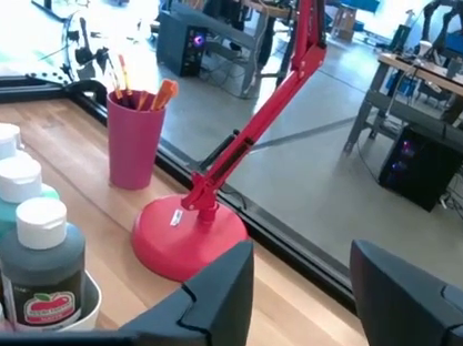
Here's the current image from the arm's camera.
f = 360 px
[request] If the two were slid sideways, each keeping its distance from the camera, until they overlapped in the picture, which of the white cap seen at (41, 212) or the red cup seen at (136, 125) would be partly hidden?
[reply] The red cup
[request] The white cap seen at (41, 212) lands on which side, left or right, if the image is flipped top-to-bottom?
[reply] Left
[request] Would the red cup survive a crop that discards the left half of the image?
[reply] No
